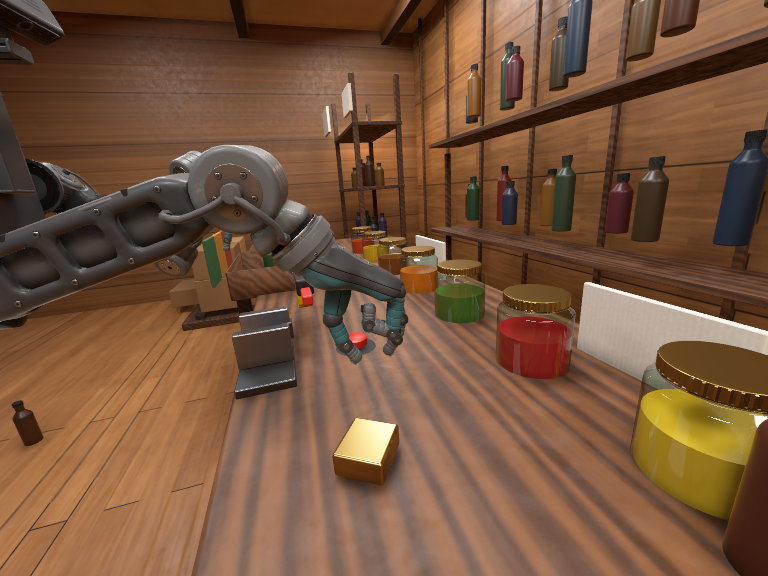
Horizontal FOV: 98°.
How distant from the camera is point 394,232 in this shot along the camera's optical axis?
5.20 m

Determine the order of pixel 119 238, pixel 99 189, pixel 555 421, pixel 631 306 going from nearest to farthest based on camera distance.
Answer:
pixel 119 238
pixel 555 421
pixel 631 306
pixel 99 189

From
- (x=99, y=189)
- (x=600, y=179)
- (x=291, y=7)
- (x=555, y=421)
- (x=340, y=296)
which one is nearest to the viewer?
(x=340, y=296)

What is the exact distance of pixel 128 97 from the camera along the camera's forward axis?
3.85m

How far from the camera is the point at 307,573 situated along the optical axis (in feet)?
1.23

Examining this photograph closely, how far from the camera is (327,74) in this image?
14.370 ft

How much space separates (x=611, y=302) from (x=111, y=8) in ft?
17.48

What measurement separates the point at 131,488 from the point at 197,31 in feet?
15.41

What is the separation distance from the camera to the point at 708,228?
168.5 cm

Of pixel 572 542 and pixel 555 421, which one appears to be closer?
pixel 572 542

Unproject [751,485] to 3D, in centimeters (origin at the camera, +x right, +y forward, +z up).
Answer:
(36.7, 33.0, -19.7)

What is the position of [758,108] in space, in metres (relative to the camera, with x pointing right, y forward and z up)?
(1.644, 1.452, 0.788)

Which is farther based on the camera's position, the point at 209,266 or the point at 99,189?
the point at 99,189

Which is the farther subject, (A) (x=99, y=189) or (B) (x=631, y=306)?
(A) (x=99, y=189)

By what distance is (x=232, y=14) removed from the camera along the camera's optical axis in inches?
149.21

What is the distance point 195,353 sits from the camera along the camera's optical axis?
112.18 inches

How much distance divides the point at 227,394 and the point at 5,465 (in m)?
1.07

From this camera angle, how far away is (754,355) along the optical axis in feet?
1.42

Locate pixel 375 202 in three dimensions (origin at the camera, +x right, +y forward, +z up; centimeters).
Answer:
(-11.6, 451.9, 116.9)

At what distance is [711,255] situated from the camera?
168.9 centimetres

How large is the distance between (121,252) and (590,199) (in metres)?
2.68

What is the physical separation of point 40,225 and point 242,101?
4803mm

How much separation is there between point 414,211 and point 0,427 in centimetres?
473.5
